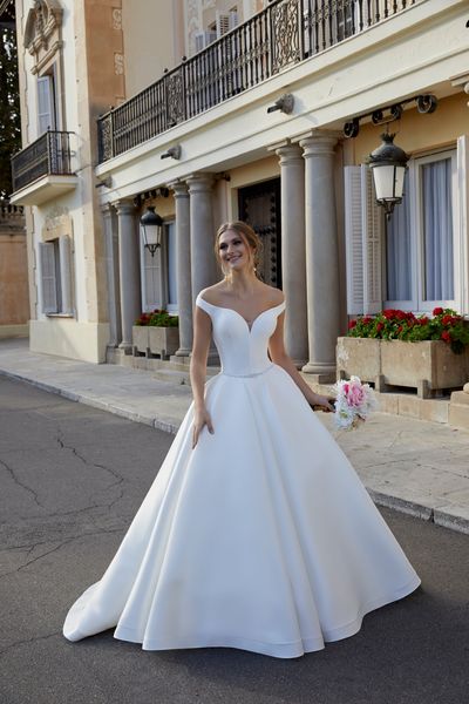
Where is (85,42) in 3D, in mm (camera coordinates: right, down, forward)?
(-3194, -6600, 17109)

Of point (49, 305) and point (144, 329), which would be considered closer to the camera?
point (144, 329)

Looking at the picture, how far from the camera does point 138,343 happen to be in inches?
632

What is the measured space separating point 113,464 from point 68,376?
812cm

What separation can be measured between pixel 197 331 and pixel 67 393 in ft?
31.2

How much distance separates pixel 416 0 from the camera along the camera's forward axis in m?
8.41

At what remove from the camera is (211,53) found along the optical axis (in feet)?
42.2

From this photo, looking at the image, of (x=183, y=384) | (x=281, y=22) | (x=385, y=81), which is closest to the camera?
(x=385, y=81)

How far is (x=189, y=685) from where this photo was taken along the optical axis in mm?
3115

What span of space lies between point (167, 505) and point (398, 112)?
22.3 feet

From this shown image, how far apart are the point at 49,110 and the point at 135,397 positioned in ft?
35.4

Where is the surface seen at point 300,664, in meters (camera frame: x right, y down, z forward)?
(0.27, 1.26, 3.23)

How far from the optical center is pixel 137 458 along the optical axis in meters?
7.74

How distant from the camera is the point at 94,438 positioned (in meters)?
8.95

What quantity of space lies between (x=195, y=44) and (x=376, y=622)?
14.4 m

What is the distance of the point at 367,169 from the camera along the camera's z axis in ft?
32.9

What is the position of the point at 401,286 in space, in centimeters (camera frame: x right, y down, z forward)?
(213, -83, 1020)

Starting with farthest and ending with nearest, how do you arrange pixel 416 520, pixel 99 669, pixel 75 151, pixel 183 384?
pixel 75 151, pixel 183 384, pixel 416 520, pixel 99 669

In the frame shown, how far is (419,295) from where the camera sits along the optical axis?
9891mm

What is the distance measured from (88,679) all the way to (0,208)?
3074cm

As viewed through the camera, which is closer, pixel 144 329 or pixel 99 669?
pixel 99 669

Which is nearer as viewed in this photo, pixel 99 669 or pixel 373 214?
pixel 99 669

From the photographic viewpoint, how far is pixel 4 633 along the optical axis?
3.69m
